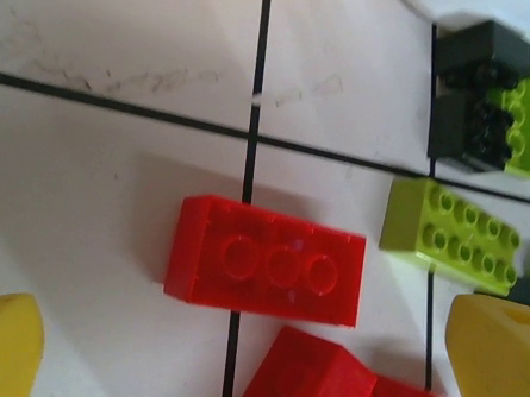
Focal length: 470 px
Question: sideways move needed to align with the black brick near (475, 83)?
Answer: Right: 11.1 centimetres.

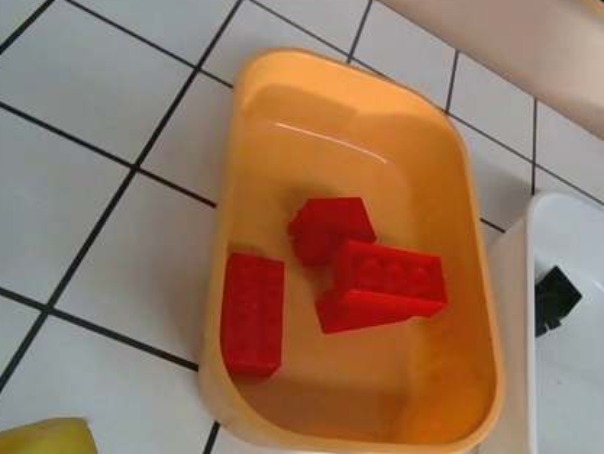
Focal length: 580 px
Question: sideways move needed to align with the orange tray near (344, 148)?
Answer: Left: 2.2 centimetres.

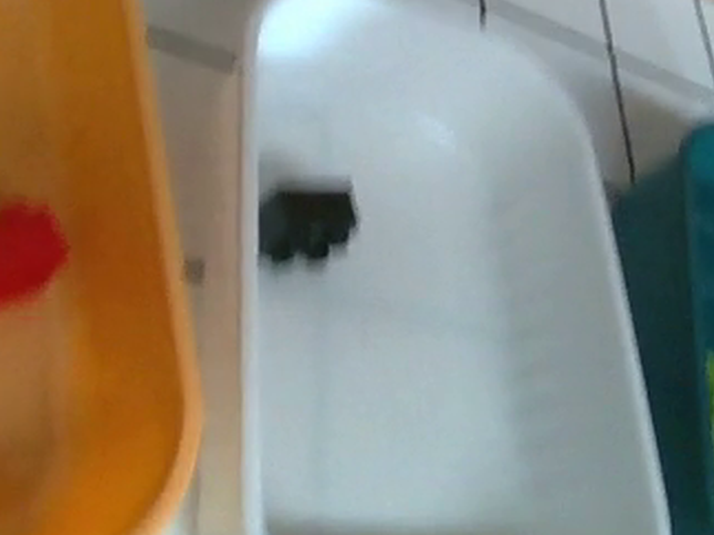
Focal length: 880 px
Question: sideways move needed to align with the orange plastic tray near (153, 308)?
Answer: Left: 5.5 centimetres.

